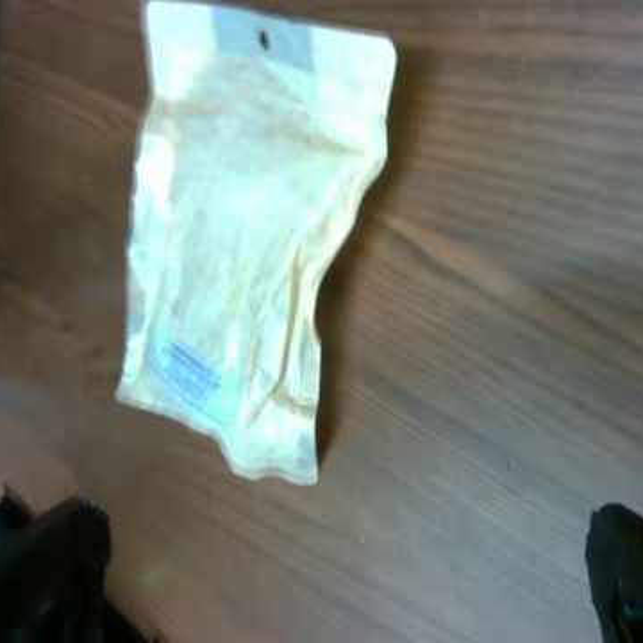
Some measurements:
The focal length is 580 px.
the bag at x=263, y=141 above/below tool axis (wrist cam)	3.6cm up
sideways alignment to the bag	4.4cm left
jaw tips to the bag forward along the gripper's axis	19.4cm
